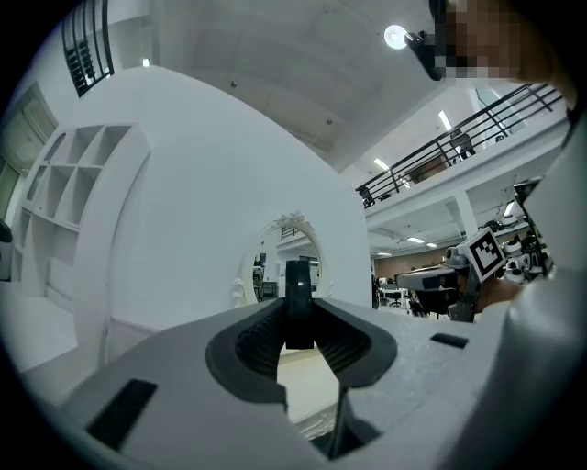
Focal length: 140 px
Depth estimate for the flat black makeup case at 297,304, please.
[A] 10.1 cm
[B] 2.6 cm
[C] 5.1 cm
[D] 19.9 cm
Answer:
[A] 10.1 cm
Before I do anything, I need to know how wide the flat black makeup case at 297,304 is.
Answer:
1.9 cm
